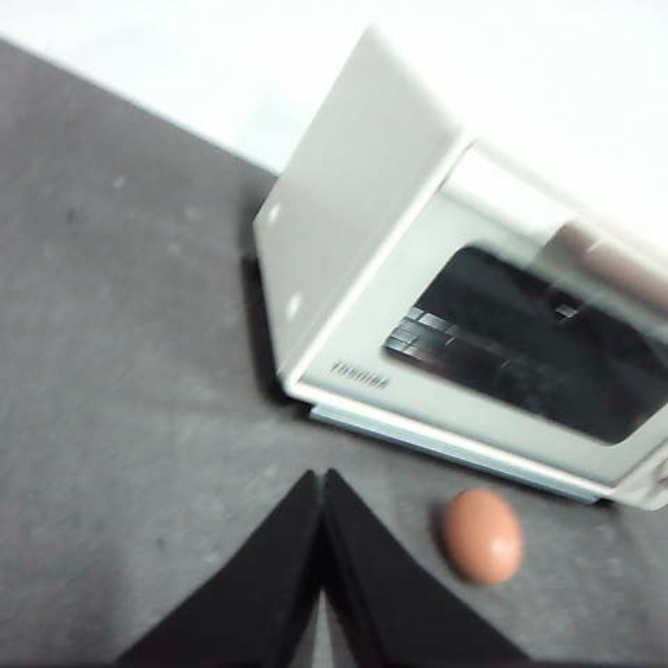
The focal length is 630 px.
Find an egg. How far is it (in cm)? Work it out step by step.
Pixel: (483, 532)
Edges: (447, 548), (520, 524)
Size in the image = sqrt((520 - 447)^2 + (548 - 524)^2) = 77 px
Physical size: about 4.9 cm
Distance from the camera = focal length * physical size / size in the image = 630 * 4.9 / 77 = 40.1 cm
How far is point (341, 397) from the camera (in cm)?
39.0
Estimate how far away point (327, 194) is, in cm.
40.8
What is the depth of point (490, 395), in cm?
41.4
